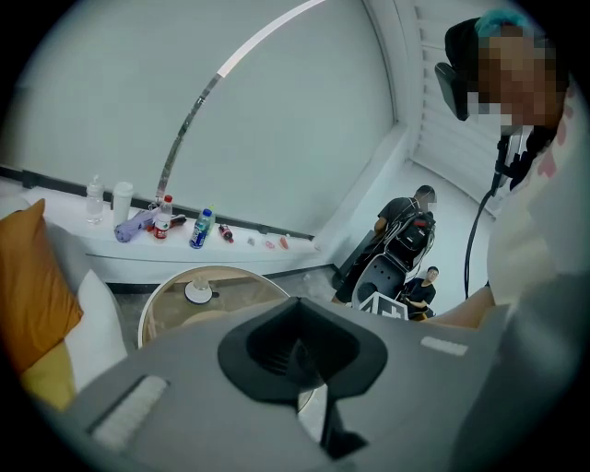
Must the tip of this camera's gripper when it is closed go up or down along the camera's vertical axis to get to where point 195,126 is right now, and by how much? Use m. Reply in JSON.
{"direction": "up", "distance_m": 0.533}

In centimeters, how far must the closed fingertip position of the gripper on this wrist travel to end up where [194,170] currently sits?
79.3

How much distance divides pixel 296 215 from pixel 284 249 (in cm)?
35.6

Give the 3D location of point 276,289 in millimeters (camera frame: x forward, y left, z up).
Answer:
(655, 99, -284)

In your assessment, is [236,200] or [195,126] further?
[236,200]

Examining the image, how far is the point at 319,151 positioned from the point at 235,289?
1.121 m

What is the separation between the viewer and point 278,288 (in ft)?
2.156

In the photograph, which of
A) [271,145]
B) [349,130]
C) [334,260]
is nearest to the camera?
[271,145]

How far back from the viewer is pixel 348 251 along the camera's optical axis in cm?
255.7

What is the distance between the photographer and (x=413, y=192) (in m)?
2.026

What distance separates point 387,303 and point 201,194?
89.4cm

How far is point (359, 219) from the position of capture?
2086mm

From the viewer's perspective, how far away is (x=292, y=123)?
75.0 cm

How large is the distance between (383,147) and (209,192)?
2.094m

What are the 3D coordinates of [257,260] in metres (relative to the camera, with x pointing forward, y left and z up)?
(1.030, 0.293, -0.220)

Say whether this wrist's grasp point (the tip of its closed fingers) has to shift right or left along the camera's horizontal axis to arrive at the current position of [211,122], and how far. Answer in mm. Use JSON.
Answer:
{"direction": "left", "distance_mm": 405}

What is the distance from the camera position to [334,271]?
254.6cm

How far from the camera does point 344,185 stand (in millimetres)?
1612

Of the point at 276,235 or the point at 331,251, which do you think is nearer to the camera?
the point at 276,235

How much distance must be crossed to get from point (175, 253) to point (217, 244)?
0.775 feet

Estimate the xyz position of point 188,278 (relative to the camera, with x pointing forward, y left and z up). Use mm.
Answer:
(408, 381, -168)

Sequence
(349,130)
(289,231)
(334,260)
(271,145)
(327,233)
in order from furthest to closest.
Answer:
(334,260) > (327,233) > (289,231) > (349,130) > (271,145)

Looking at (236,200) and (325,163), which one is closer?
(236,200)

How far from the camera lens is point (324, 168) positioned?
1197 mm

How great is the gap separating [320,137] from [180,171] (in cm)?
96.4

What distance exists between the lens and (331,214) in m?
1.835

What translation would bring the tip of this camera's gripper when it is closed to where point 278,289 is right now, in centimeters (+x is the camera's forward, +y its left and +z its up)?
(54.5, 9.3, -23.0)
